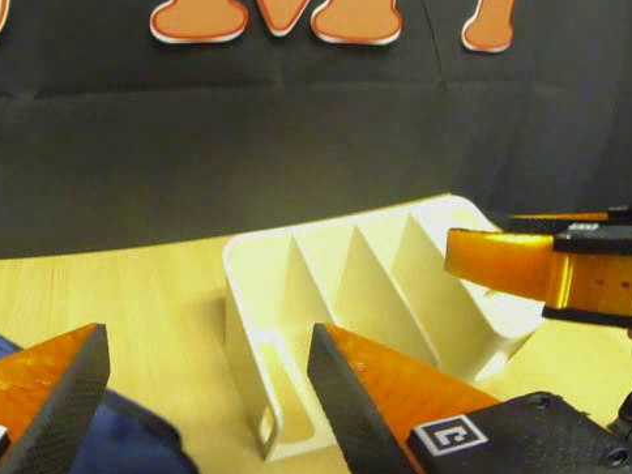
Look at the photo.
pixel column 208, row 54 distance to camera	44.4 centimetres
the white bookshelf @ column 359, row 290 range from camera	50.8 centimetres
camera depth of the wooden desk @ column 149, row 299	56.7 centimetres
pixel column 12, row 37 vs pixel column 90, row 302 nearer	pixel column 12, row 37
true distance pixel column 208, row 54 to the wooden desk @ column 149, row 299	39.6 centimetres
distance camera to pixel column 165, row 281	60.1 centimetres
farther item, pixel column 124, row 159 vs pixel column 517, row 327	pixel column 124, row 159
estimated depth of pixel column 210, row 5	39.0 centimetres
